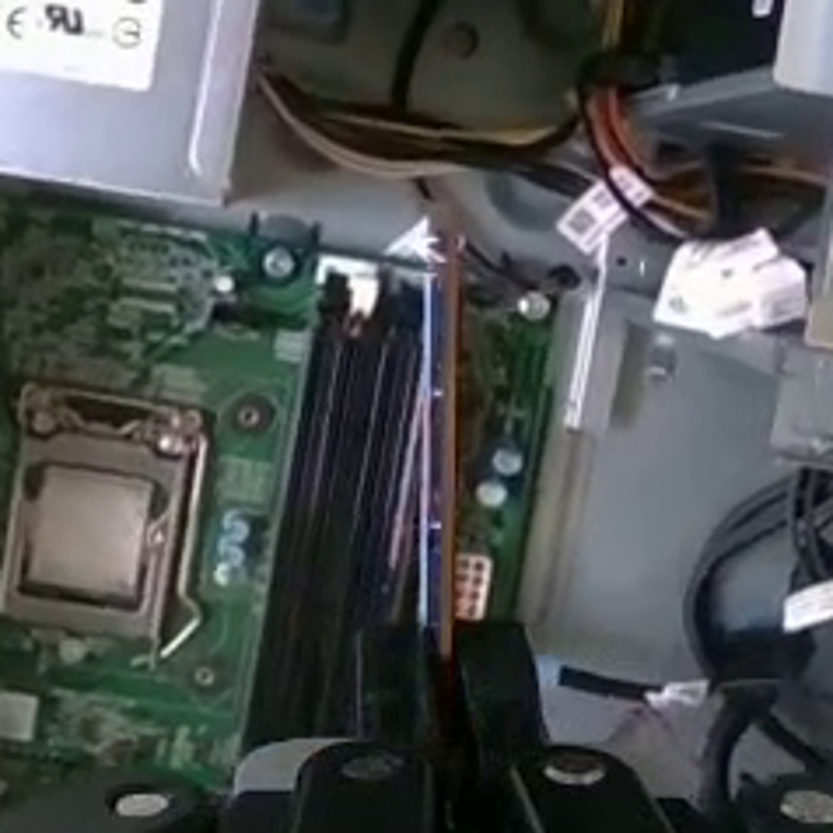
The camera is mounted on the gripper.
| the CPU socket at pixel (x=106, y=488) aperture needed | 5.1 cm |
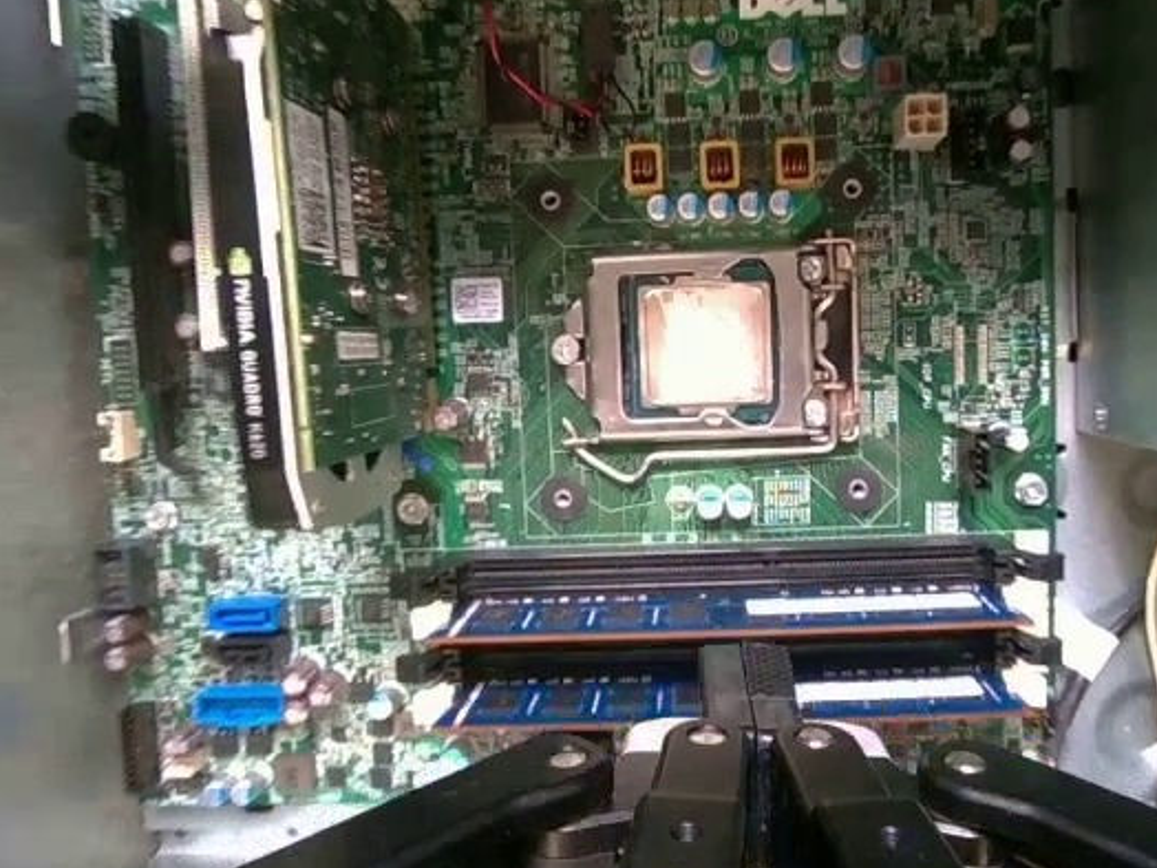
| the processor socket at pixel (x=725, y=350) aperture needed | 5.0 cm |
